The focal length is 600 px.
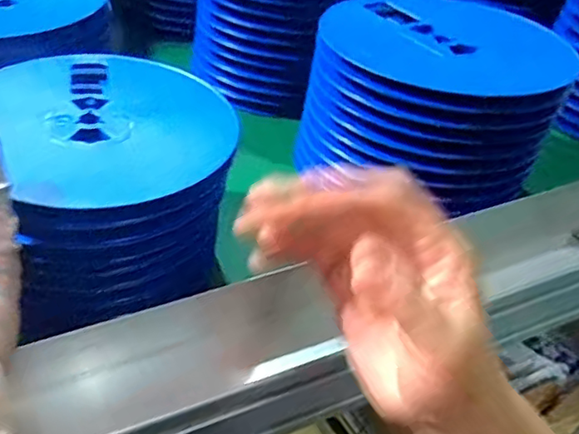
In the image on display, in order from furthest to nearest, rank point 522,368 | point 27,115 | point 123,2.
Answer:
point 522,368 → point 123,2 → point 27,115

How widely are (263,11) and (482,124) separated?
0.24 meters

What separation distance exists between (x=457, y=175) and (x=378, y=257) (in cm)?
22.4

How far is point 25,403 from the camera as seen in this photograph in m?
0.33

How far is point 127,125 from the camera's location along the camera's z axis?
1.133 feet

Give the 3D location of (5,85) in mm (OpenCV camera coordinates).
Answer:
(-179, -84, 352)

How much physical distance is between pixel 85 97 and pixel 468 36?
0.34 meters

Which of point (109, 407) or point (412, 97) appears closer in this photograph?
point (109, 407)

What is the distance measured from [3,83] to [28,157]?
0.273 feet

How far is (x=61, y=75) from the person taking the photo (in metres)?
0.38

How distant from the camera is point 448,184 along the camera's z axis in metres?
0.47

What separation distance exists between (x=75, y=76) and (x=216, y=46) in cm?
22.3

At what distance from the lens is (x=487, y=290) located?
57.2 cm

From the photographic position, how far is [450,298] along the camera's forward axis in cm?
27.5

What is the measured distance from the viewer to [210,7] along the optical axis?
581mm

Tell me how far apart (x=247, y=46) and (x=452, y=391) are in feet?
1.30

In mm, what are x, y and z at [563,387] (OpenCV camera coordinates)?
(682, 445, 1780)

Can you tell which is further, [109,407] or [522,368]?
[522,368]

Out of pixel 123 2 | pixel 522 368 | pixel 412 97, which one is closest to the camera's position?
pixel 412 97

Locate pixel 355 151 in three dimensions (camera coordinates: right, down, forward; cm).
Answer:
(4.4, -4.8, 47.0)

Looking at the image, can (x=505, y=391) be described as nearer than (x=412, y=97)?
Yes

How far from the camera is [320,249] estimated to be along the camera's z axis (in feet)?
1.04

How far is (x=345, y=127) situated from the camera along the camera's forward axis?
46.7 cm
